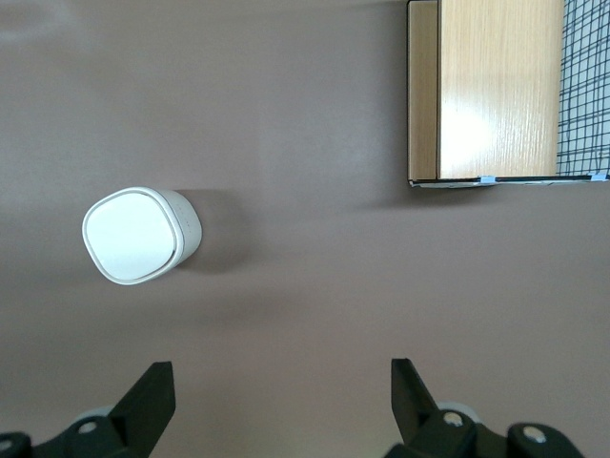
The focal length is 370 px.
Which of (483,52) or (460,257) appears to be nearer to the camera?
(483,52)

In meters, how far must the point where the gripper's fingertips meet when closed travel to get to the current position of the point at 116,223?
0.446

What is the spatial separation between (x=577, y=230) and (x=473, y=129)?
347 millimetres

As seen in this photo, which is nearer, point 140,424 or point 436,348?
point 140,424

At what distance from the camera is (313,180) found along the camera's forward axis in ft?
2.061

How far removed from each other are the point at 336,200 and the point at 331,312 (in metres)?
0.201

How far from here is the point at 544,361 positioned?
2.236 feet

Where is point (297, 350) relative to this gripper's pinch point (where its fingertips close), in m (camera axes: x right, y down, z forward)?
(-0.011, 0.169, 0.519)

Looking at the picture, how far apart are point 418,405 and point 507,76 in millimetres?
478

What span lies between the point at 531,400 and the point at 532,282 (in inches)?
9.14

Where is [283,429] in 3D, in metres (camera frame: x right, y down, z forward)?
(-0.049, 0.383, 0.698)

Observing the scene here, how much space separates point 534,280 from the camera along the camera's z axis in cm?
65.8

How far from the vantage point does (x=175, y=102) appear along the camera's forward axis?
23.85 inches

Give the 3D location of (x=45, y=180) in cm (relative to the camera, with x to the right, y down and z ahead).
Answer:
(-45.2, -8.4, 62.3)

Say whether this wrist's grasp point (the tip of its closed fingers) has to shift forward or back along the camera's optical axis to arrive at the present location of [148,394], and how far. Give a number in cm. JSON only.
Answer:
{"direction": "back", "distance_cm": 3.8}

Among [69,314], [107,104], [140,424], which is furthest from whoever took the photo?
[69,314]

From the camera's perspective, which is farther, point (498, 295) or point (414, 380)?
point (498, 295)

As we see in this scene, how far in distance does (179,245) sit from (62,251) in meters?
0.282

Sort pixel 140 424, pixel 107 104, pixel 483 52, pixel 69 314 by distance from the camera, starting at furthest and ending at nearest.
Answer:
pixel 69 314 → pixel 107 104 → pixel 483 52 → pixel 140 424

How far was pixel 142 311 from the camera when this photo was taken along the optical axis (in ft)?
2.166

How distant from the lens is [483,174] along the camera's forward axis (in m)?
0.471

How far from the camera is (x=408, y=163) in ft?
2.040

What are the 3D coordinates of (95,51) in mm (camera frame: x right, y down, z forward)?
(-348, -291, 592)

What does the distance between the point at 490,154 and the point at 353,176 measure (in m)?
0.224

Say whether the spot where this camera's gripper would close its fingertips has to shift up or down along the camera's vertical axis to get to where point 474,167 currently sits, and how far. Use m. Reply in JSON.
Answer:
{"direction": "up", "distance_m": 0.133}

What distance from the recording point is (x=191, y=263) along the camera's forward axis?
0.648 meters

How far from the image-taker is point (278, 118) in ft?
2.007
